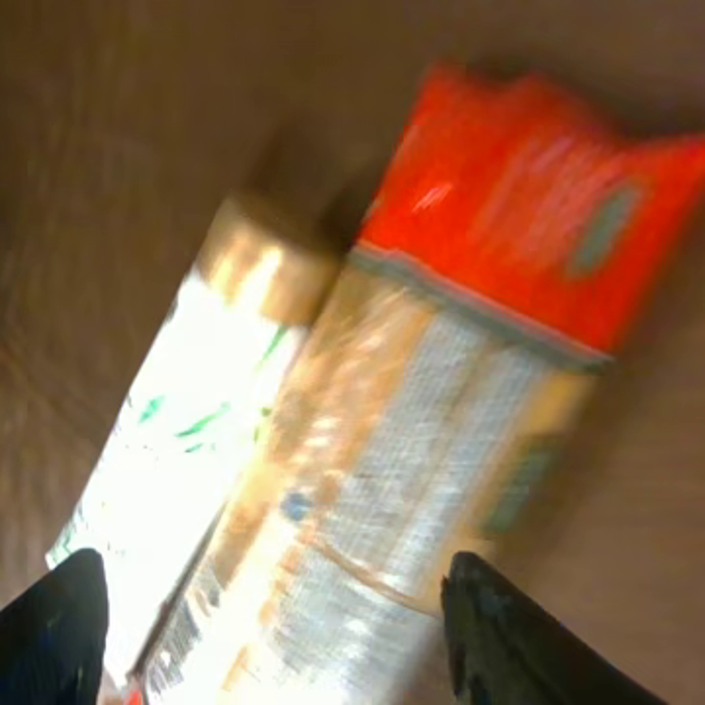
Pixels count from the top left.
<question>From the wrist camera's view, toward which side should the packet at pixel x=435, y=451 be moved to get in line with the gripper?
A: left B: right</question>
<answer>A: left</answer>
<question>Would moving the gripper ahead by 57 mm leave its fingertips short of the packet at pixel x=435, y=451?
A: No B: Yes</question>
<answer>B: Yes</answer>
